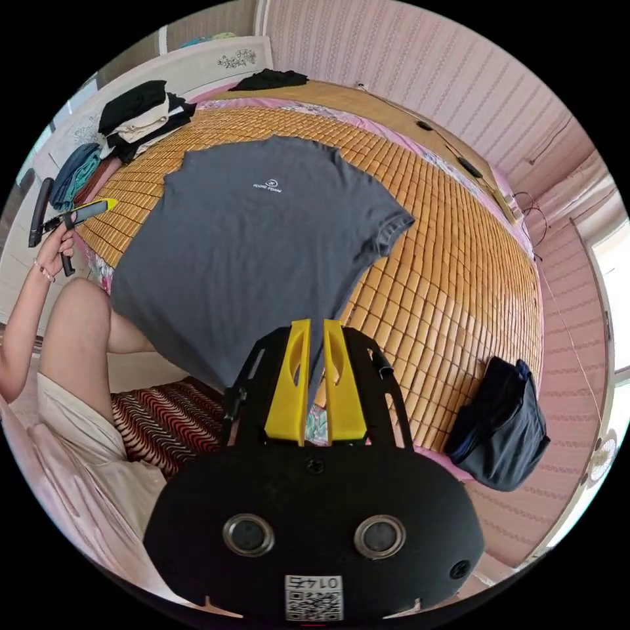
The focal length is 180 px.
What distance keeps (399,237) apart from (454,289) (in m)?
0.159

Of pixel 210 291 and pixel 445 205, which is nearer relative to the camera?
pixel 210 291

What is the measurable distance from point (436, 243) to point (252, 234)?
15.18 inches

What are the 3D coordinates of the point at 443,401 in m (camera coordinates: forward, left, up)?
(0.268, -0.234, -0.147)

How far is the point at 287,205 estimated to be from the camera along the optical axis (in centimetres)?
30.7

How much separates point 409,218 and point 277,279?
319 millimetres

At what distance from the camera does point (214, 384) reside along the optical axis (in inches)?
9.47

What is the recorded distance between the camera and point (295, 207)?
30.9 cm

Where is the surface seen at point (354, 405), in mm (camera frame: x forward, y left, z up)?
(66, -15, -33)

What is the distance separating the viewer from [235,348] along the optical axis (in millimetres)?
243

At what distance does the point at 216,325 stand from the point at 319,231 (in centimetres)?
22.8

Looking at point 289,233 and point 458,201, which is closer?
point 289,233

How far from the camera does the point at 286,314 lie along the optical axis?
10.29 inches

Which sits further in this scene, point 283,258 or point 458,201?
point 458,201

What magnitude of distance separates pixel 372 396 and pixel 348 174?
0.474 metres

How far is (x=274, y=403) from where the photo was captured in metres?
0.067

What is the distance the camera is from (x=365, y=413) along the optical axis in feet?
0.207

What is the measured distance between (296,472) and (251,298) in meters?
0.247

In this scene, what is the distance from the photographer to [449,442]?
0.786 feet

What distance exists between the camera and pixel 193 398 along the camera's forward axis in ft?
1.531

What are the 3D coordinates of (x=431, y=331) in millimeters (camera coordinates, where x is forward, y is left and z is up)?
(292, -207, -20)
